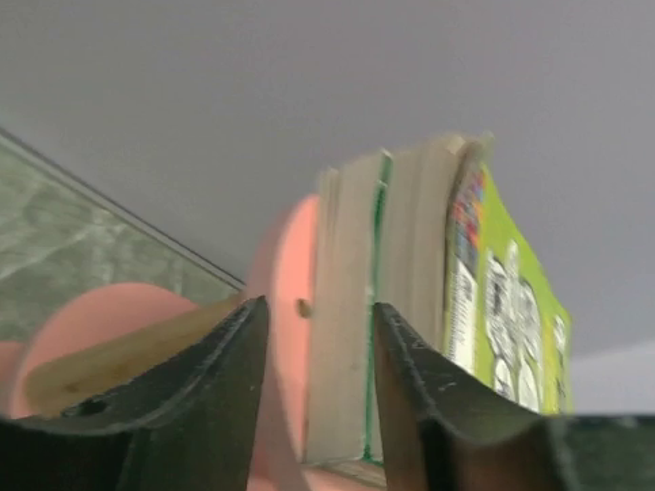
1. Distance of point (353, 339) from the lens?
I'd estimate 19.2 centimeters.
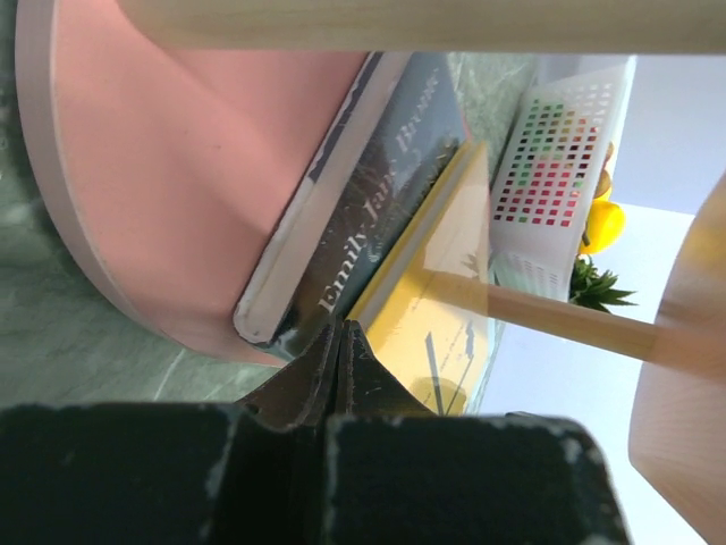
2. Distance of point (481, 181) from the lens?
I'd estimate 26.0 centimeters.
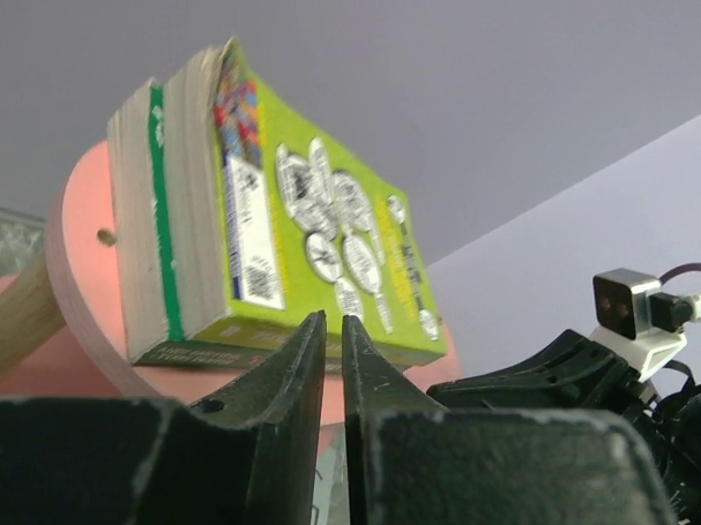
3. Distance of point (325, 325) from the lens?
I'd estimate 12.8 centimeters.
